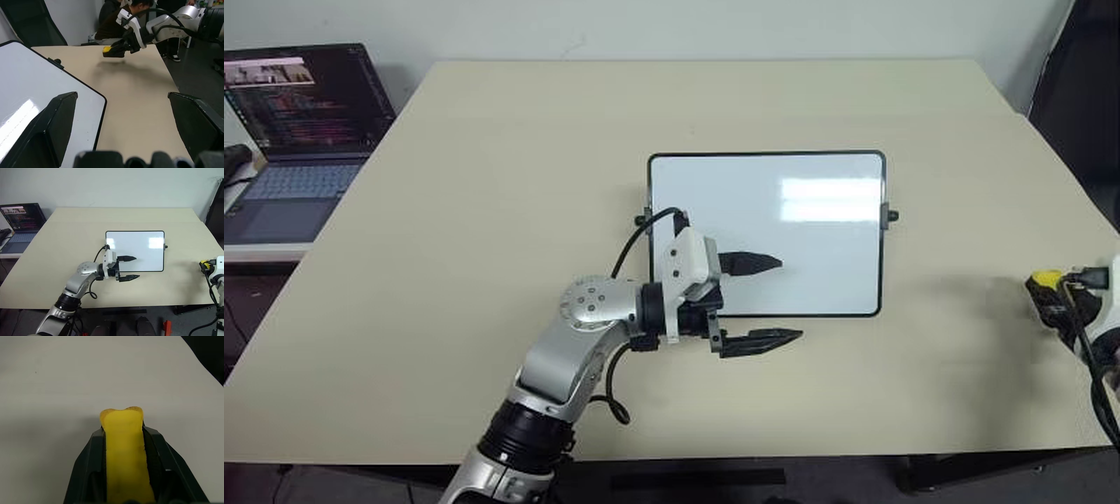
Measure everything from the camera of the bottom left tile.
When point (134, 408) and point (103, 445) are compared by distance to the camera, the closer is point (103, 445).
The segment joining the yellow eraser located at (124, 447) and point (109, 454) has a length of 0.9 centimetres.
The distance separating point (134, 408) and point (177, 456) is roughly 4.4 centimetres.
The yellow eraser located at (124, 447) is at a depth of 8.2 centimetres.
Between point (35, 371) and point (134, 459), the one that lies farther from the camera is point (35, 371).
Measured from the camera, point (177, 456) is 6.5 centimetres away.
